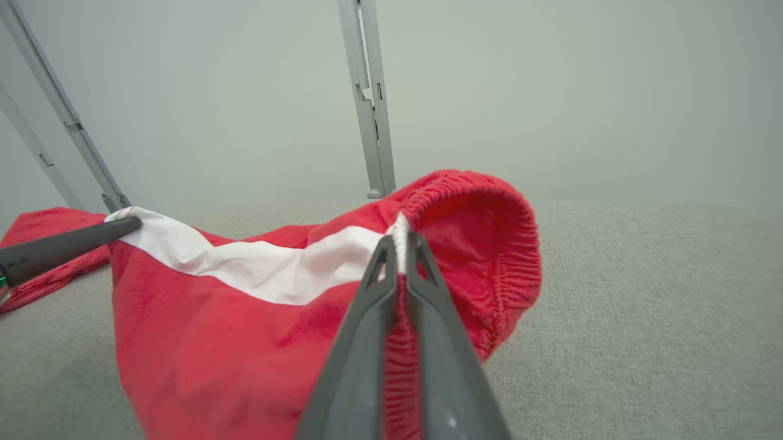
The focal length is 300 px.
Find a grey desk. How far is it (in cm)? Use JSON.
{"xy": [642, 318], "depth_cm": 23.3}
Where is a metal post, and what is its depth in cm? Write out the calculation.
Pixel: (370, 123)
Endpoints: (354, 100), (385, 95)
Size in the image = √((385 − 354)² + (100 − 95)²) = 31 px
Real size ≈ 7.5 cm
Distance from the camera = focal length × real size ÷ size in the image = 300 × 7.5 ÷ 31 = 72.6 cm
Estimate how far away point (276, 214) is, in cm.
45.8
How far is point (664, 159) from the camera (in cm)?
60.1
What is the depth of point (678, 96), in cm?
54.3
